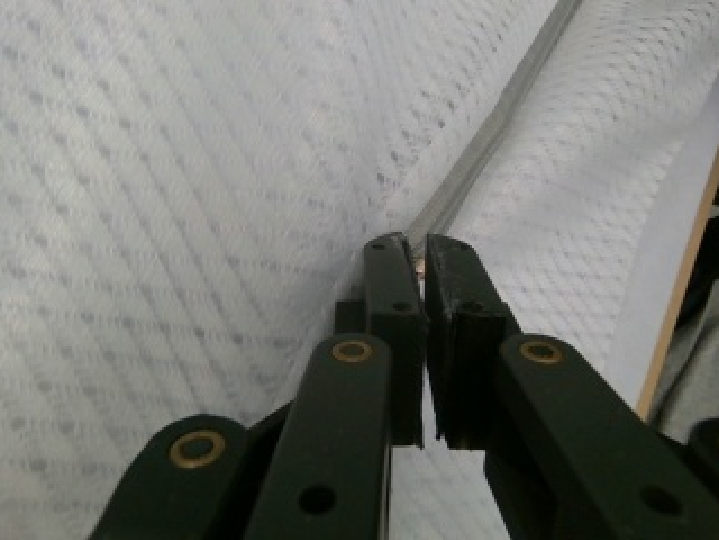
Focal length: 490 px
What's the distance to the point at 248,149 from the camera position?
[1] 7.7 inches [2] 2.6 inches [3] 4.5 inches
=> 3
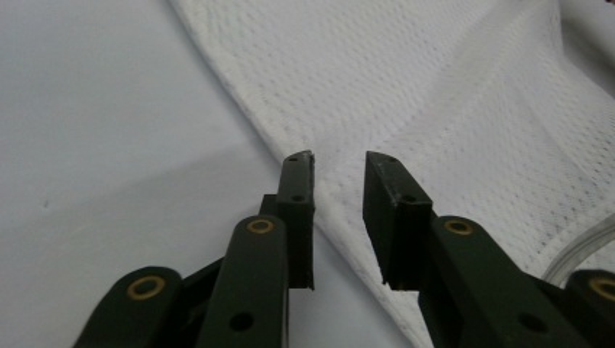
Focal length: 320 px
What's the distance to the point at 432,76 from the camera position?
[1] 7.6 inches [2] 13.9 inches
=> 1
